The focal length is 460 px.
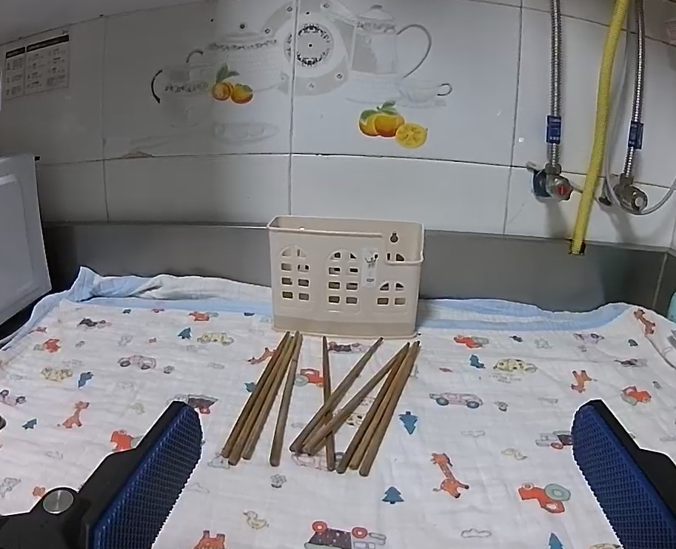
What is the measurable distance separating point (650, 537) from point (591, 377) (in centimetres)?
49.7

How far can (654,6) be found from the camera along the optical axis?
504 mm

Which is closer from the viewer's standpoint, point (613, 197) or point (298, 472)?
point (298, 472)

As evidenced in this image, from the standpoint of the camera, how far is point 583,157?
0.615 m

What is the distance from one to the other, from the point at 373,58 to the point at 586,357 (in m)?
0.511

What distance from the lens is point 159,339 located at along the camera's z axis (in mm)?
574

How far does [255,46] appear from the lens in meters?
0.609

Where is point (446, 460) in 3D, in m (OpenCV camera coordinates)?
(0.093, 0.166, 0.373)

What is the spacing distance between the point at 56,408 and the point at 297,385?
0.906 ft

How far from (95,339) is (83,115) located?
38.5 centimetres

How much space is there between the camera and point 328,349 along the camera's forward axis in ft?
1.832

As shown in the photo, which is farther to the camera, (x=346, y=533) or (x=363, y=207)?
(x=363, y=207)

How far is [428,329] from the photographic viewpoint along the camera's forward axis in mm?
620

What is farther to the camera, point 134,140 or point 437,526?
point 134,140

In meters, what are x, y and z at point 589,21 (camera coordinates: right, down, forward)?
(0.375, -0.394, 0.542)

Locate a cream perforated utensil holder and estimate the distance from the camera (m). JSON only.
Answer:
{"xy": [346, 284], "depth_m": 0.569}

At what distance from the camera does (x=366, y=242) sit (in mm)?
545

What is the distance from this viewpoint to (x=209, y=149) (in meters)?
0.669
